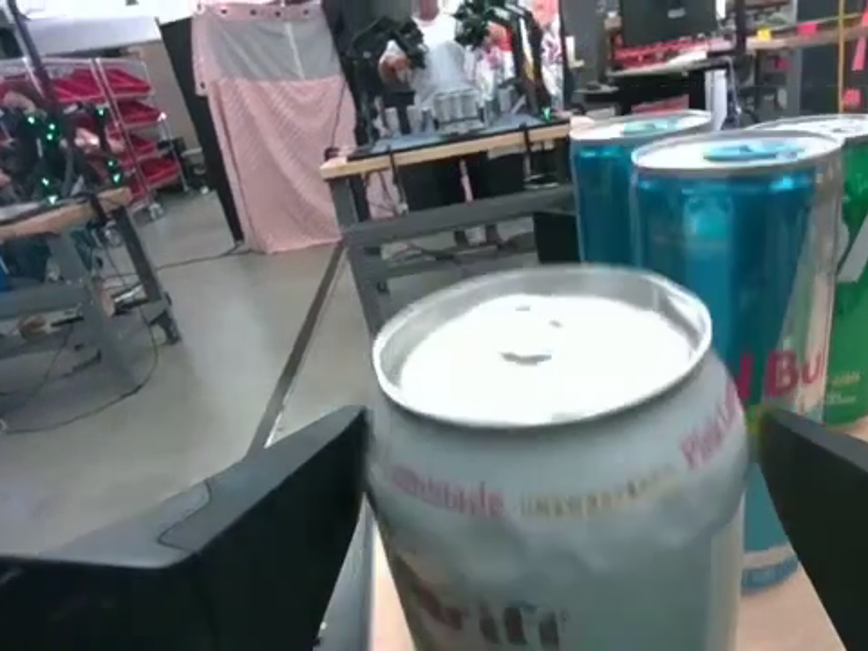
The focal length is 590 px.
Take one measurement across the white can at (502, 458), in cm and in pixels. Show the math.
Real size ≈ 5.8 cm
Endpoints: (371, 458), (745, 458)
Size in pixels = 745 - 371 = 374 px
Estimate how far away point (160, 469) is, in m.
2.03
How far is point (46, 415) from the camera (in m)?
2.52
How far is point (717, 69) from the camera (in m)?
2.98
